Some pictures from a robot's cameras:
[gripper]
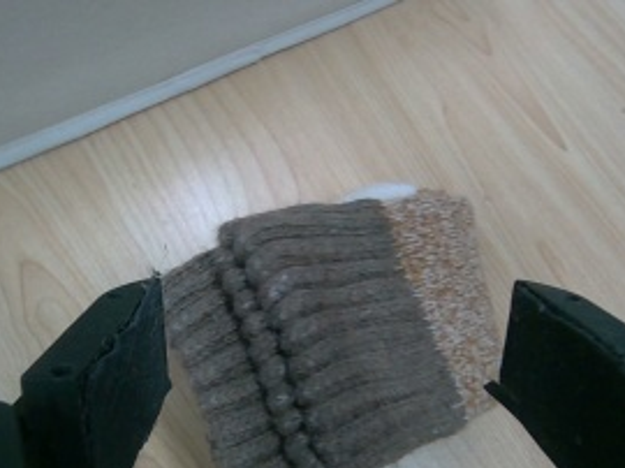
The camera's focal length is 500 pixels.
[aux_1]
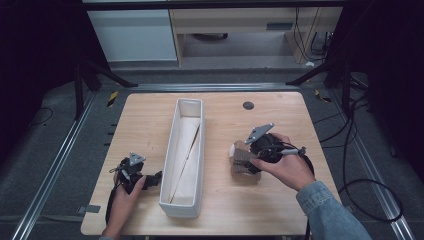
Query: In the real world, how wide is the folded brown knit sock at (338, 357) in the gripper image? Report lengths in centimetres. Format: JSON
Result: {"value_cm": 8.1}
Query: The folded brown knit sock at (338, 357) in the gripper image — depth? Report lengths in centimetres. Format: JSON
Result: {"value_cm": 14.6}
